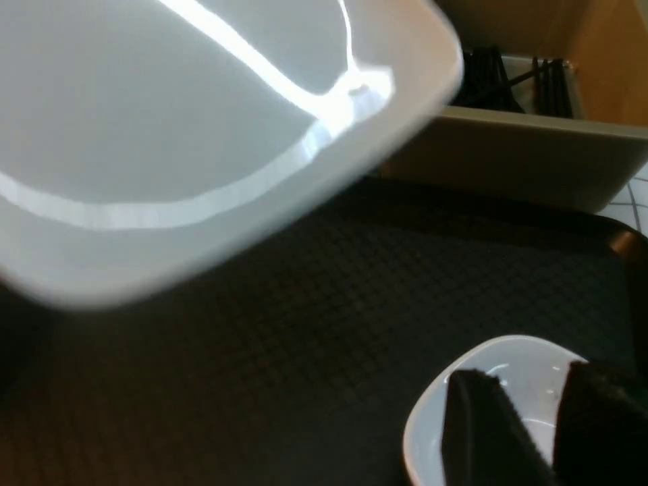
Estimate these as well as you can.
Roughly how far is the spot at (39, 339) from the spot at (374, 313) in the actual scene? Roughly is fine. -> 21cm
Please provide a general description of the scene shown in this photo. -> A glossy white dish with rounded edges is held or positioned very close to the camera, above a dark, textured tray. Another white dish sits at the lower right, partly hidden by dark gripper fingers. Behind the tray is an open container with some thin black items inside.
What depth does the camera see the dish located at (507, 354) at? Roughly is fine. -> 36cm
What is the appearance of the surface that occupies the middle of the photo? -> It is a dark surface with a fine crisscross texture and a raised edge.
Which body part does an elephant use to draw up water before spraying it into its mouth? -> An elephant uses its trunk to draw up water.
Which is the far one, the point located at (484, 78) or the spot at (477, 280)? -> the point located at (484, 78)
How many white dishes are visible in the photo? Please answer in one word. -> Two
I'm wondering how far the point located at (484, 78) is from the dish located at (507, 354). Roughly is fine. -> 37cm
